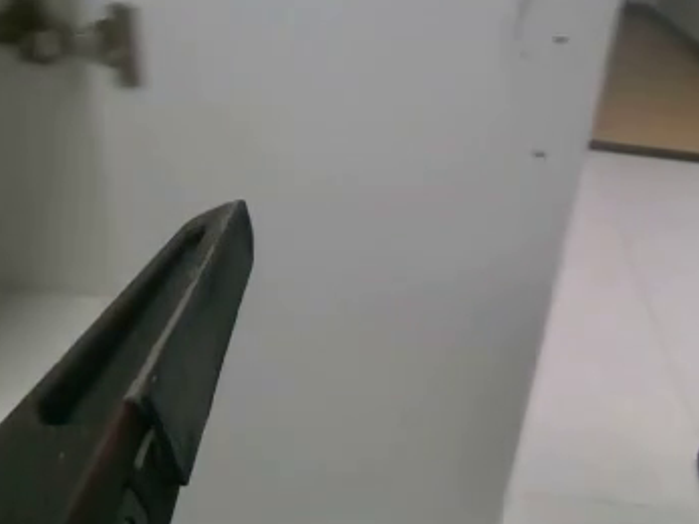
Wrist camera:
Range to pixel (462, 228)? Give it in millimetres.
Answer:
roughly 573 millimetres
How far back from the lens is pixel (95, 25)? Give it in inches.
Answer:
roughly 19.6 inches
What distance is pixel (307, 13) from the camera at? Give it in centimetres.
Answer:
roughly 49.4 centimetres
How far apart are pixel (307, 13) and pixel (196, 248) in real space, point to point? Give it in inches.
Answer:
roughly 16.5 inches
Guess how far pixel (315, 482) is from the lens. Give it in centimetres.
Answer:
roughly 71.5 centimetres
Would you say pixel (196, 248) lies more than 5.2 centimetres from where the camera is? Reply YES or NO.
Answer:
YES
